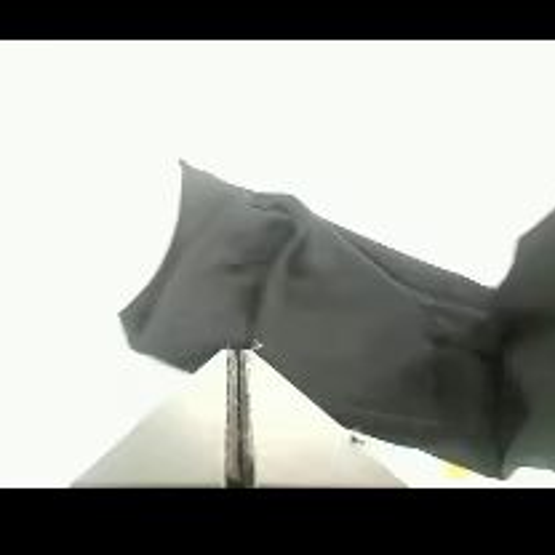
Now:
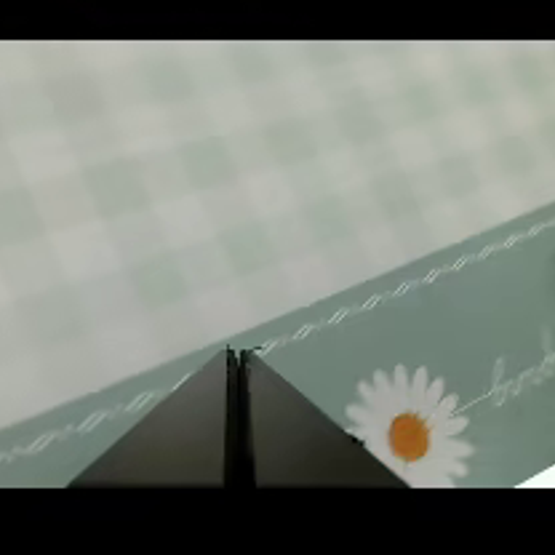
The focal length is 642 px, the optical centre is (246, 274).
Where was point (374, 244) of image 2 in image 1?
[472, 263]
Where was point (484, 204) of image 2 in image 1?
out of view
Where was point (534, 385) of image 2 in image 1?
out of view
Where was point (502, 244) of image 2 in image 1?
out of view
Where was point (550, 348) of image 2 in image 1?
out of view
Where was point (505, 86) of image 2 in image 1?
out of view
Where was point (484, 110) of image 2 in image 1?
out of view
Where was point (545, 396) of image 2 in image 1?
out of view
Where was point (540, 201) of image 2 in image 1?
out of view
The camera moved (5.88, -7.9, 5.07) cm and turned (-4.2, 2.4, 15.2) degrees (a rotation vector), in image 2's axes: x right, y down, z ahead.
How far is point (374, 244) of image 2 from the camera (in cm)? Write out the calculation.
Same point in image 1: (472, 263)
Lens distortion: small
Without the rotation = (472, 263) rotated by (4.2, -2.4, -15.2) degrees = (427, 162)
Parallax in y = 162 - 244 = -82 px
Pixels from centre = 162 - 274 = -112 px
Depth = (focal length * move down - pixels from centre * move ahead) / parallax = (642 * (-7.9) - (-112) * 5.07) / (-82) = (-5071.8 - (-567.84)) / (-82) = -4503.96 / (-82) = 54.9 cm
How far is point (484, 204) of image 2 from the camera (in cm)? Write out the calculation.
Same point in image 1: out of view, so can't triangulate
Depth ~ 60.4 cm
